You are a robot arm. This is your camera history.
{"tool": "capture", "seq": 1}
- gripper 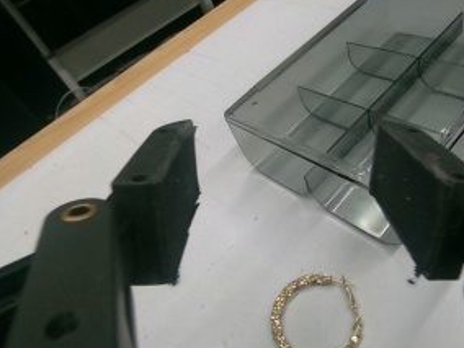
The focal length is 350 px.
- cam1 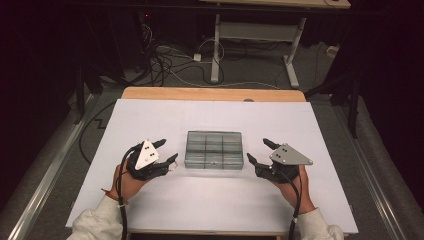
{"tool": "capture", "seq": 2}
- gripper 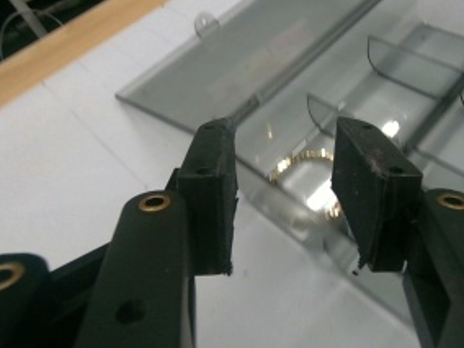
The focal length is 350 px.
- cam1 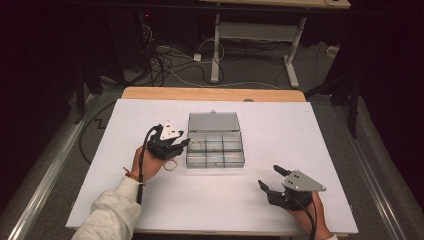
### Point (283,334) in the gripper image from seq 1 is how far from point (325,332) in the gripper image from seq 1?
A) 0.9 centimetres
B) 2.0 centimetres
B) 2.0 centimetres

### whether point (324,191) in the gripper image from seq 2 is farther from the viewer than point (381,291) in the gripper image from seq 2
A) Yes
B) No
A) Yes

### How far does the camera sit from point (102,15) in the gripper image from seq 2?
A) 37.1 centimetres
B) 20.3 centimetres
A) 37.1 centimetres

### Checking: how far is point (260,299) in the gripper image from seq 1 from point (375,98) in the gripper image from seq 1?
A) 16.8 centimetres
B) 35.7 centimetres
A) 16.8 centimetres

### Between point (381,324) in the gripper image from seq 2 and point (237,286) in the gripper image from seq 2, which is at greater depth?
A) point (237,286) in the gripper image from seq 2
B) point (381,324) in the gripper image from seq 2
A) point (237,286) in the gripper image from seq 2

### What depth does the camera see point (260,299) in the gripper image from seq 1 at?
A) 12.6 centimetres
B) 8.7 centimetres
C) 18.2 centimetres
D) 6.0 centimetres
C) 18.2 centimetres

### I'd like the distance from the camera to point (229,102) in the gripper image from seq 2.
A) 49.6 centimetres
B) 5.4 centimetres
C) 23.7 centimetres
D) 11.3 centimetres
C) 23.7 centimetres

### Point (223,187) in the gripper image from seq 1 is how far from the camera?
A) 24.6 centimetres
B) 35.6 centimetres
A) 24.6 centimetres

